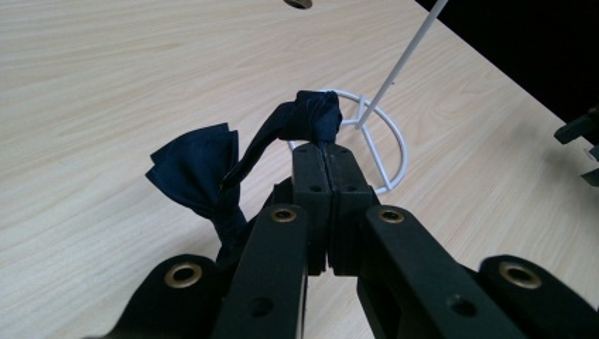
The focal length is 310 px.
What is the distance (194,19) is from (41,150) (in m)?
0.222

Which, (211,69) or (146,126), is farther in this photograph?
(211,69)

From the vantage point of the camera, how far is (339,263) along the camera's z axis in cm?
8.8

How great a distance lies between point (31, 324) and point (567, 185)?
57.1cm

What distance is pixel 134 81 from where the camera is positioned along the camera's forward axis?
11.39 inches

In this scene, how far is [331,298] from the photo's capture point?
0.777ft

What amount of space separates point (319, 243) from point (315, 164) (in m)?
0.026

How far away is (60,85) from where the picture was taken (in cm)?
26.4

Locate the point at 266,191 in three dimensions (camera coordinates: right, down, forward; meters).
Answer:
(-0.029, 0.019, 0.269)

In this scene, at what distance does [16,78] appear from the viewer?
0.256 metres

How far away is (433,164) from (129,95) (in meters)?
0.323

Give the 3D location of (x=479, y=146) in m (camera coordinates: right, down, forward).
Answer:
(0.234, -0.031, 0.396)

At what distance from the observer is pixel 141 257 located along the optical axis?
21.3 centimetres

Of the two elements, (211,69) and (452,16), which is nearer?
(211,69)

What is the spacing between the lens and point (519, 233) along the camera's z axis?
1.098 ft

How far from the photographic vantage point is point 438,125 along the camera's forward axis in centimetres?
39.2

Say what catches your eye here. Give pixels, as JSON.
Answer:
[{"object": "white wire rack", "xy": [382, 133]}, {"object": "dark navy bow tie", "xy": [233, 160]}]

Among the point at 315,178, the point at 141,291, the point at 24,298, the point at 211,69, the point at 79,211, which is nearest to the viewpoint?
the point at 141,291
